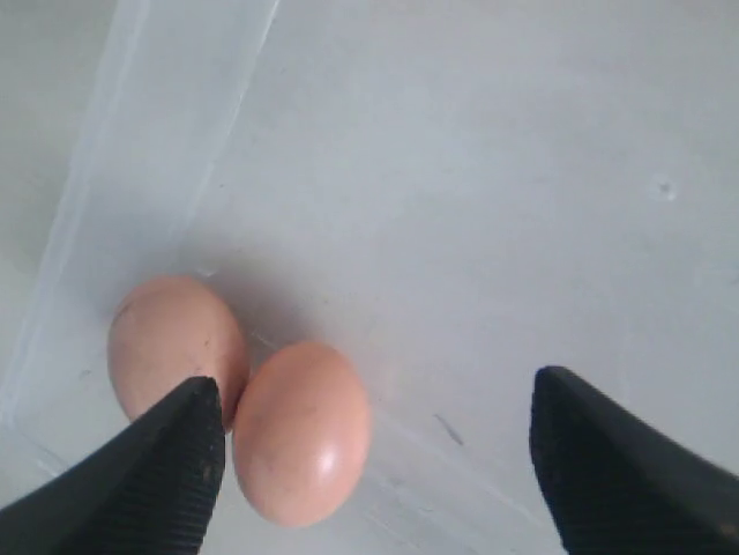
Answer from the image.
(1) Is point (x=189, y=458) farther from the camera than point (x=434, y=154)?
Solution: nope
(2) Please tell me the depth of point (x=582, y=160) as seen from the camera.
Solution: around 6.5 inches
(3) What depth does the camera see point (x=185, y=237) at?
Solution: around 8.1 inches
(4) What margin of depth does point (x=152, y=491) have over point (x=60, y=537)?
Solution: around 0.8 inches
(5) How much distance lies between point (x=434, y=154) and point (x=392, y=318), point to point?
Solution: around 2.3 inches
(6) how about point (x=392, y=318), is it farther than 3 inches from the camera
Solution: yep
